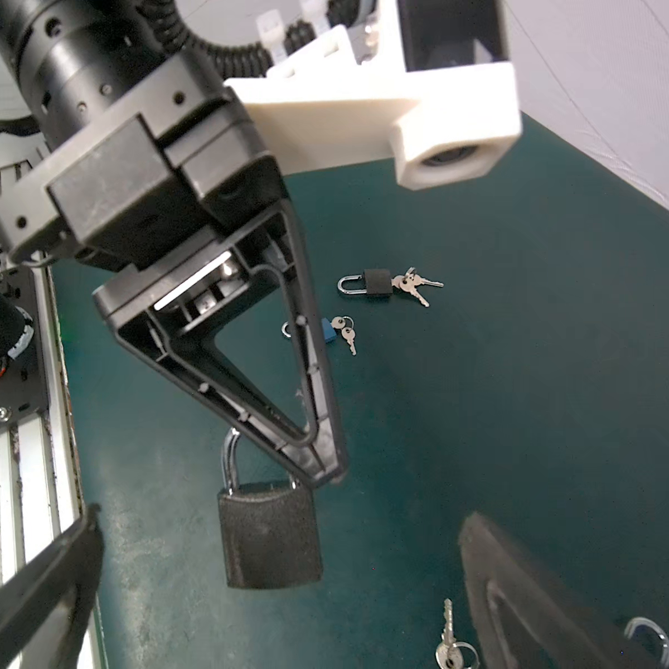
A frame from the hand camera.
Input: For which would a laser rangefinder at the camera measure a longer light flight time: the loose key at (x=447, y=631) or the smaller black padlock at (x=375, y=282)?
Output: the smaller black padlock
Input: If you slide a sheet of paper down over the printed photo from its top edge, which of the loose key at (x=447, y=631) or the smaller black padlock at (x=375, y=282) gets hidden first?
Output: the smaller black padlock
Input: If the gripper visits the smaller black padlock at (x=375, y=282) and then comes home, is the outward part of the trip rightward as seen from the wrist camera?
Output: yes
